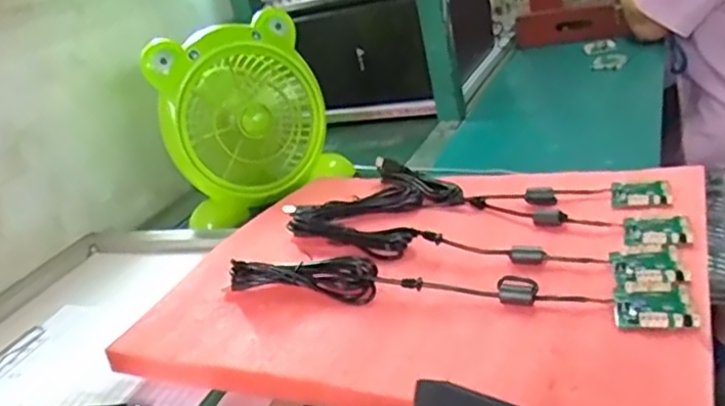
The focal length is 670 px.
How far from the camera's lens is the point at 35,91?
3.063ft

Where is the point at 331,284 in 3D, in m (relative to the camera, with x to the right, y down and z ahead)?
(-0.029, 0.076, 0.625)

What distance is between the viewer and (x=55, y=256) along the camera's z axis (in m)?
0.95

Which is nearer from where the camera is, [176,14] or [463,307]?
[463,307]

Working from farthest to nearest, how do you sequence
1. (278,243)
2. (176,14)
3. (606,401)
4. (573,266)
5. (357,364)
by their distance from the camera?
(176,14) → (278,243) → (573,266) → (357,364) → (606,401)

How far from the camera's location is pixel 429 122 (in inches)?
46.49

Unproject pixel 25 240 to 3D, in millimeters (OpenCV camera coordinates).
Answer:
(-462, 52, 919)

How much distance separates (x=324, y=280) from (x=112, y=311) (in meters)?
0.29

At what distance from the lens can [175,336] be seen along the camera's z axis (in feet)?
1.98

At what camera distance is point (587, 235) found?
0.66 m

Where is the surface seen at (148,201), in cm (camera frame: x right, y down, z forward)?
(-36.9, -0.2, 115.9)

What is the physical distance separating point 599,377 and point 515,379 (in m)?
0.06

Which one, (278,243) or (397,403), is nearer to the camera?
(397,403)

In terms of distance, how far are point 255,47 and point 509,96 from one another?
483 mm

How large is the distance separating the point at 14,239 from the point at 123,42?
37.0 centimetres

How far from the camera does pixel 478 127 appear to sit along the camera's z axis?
1.13 metres

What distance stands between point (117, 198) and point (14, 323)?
12.04 inches

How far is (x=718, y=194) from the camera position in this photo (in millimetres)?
1204

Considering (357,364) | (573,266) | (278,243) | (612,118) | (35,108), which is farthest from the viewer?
(612,118)

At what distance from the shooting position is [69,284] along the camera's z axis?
0.89 meters

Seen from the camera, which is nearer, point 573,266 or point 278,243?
point 573,266

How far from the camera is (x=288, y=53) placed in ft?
3.19

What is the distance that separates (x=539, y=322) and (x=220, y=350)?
0.27 metres
